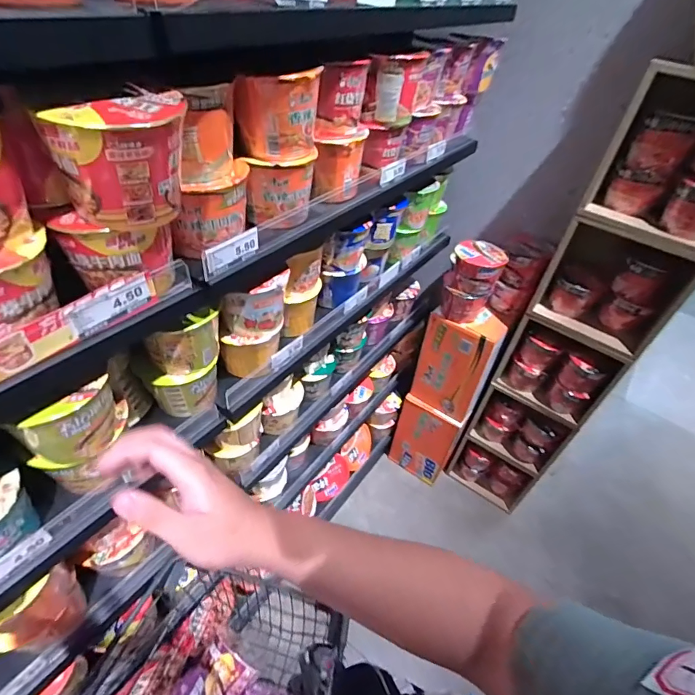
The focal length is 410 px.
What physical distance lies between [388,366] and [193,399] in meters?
0.94

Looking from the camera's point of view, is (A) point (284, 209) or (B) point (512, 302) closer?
(A) point (284, 209)

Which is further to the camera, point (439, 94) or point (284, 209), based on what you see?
point (439, 94)

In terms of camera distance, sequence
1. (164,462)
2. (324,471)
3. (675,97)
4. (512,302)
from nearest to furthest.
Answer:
(164,462), (675,97), (512,302), (324,471)

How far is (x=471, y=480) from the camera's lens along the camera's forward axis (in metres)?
1.75

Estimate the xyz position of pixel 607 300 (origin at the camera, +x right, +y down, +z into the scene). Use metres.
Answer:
(0.699, -0.126, 1.112)

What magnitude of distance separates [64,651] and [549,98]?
5.204 ft

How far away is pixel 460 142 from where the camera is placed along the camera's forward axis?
104.8cm

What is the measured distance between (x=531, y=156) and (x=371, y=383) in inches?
33.17

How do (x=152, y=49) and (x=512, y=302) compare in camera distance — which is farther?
(x=512, y=302)

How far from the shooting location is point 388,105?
726mm

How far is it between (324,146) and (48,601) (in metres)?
0.82

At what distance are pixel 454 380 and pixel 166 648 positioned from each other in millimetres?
1130

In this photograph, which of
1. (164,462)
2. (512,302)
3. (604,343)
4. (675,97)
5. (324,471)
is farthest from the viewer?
(324,471)

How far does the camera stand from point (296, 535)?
13.88 inches

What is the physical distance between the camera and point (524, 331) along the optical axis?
4.051ft

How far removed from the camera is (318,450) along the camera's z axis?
1339 mm

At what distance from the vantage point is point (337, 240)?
2.766 ft

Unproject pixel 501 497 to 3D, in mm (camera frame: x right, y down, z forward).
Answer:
(641, 624, 1695)

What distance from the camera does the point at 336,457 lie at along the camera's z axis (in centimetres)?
153.4

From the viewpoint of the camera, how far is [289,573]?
0.34 metres

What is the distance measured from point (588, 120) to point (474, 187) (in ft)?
1.11

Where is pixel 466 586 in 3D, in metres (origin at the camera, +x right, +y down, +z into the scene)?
(0.113, 0.227, 0.385)
